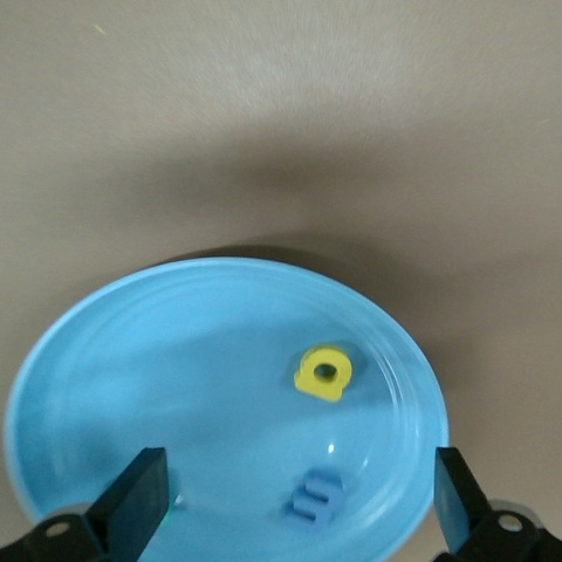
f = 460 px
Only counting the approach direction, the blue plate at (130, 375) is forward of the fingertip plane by 0.05 m.
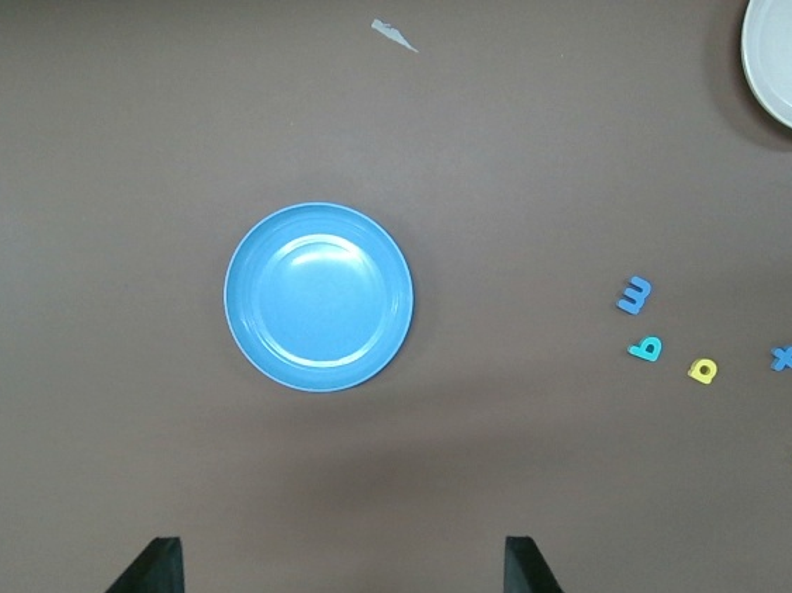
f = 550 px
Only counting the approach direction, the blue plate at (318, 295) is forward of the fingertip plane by 0.43 m.
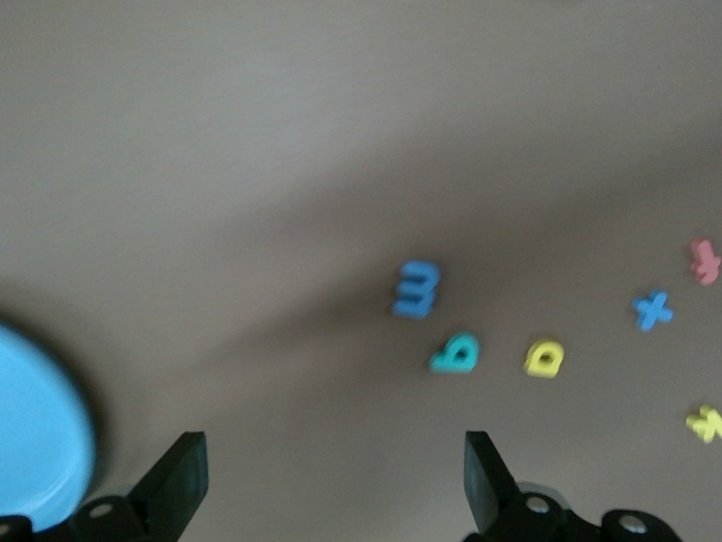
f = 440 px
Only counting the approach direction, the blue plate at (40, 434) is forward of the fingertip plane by 0.14 m.
